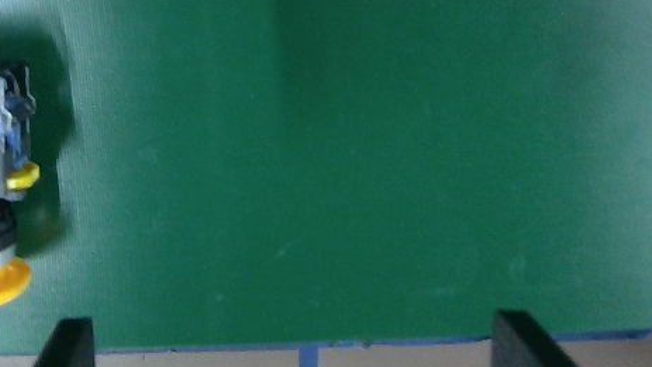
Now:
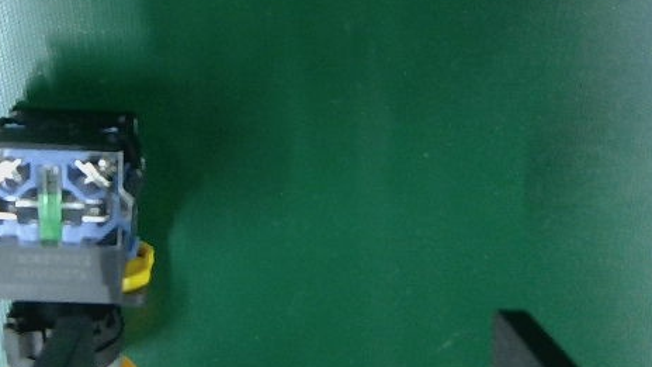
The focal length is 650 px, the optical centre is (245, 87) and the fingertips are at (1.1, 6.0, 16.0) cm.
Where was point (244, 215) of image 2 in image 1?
[115, 147]
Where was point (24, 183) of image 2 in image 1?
out of view
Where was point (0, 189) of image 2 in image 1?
out of view
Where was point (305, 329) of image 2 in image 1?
[167, 240]
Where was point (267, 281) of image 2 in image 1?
[136, 201]
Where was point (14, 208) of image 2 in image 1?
out of view
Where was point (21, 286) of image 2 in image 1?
out of view
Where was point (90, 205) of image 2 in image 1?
out of view
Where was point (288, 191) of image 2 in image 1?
[148, 127]
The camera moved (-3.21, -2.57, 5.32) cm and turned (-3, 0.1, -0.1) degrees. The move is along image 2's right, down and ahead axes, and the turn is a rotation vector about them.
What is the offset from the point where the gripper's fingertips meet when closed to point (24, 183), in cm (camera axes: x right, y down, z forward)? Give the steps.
Same point in image 1: out of view, so can't triangulate
Depth by eye ≈ 15.3 cm
Right of the camera = (x - centre x) × depth / focal length = (24 - 245) × 15.3 / 650 = -5.2 cm
Down from the camera = (y - centre y) × depth / focal length = (183 - 87) × 15.3 / 650 = 2.3 cm
Offset = (right, down, depth) - fingertips = (-5.2, 2.3, 15.3) - (1.1, 6.0, 16.0) = (-6.3, -3.7, -0.7) cm
Is that point where the fingertips would close? no
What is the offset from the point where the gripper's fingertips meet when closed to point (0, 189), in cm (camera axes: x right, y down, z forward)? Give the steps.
Same point in image 1: out of view, so can't triangulate
Depth by eye ≈ 15.3 cm
Right of the camera = (x - centre x) × depth / focal length = (0 - 245) × 15.3 / 650 = -5.8 cm
Down from the camera = (y - centre y) × depth / focal length = (189 - 87) × 15.3 / 650 = 2.4 cm
Offset = (right, down, depth) - fingertips = (-5.8, 2.4, 15.3) - (1.1, 6.0, 16.0) = (-6.9, -3.6, -0.7) cm
Is that point where the fingertips would close? no
